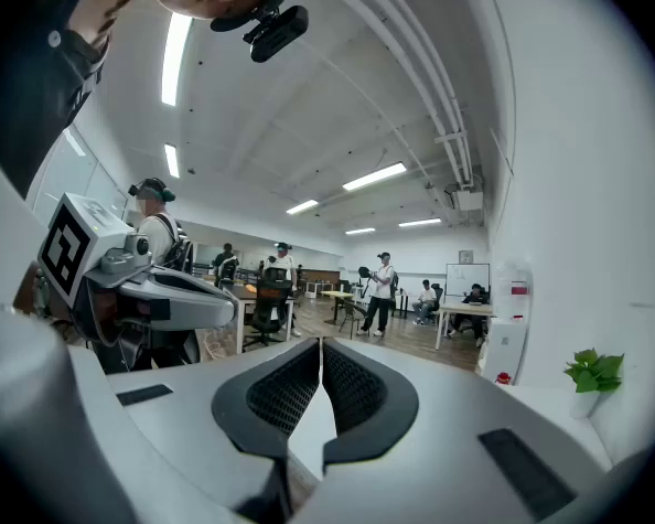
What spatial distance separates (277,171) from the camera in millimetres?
3619

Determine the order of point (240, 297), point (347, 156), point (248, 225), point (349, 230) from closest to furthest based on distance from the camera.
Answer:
point (240, 297), point (347, 156), point (248, 225), point (349, 230)

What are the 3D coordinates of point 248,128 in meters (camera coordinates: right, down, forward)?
(-1.461, -2.455, 2.399)

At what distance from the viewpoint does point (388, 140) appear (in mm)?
2404

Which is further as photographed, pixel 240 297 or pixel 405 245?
pixel 405 245

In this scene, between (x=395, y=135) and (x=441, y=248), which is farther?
(x=441, y=248)

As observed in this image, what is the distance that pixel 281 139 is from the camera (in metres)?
2.674

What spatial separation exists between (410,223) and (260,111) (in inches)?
166.54

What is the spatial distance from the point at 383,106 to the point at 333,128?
926 millimetres

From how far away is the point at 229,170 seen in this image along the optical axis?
3.570 metres

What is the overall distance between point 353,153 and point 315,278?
172.71 inches

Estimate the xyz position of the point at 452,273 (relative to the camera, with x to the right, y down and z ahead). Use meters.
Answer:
(3.329, 0.320, 3.866)

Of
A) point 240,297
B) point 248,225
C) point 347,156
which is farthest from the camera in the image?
point 248,225

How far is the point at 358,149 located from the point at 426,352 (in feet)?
12.101

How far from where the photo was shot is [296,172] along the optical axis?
11.836 ft

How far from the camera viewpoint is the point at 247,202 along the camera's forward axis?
445.1 centimetres

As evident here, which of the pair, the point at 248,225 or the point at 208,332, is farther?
the point at 248,225

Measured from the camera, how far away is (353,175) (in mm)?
3509

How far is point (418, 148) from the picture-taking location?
2.384 metres

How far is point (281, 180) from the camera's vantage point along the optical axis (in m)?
3.944

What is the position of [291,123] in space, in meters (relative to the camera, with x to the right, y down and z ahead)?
(-0.612, -2.366, 2.306)

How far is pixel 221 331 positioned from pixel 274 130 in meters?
3.584

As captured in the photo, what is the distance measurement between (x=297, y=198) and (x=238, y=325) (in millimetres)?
3953
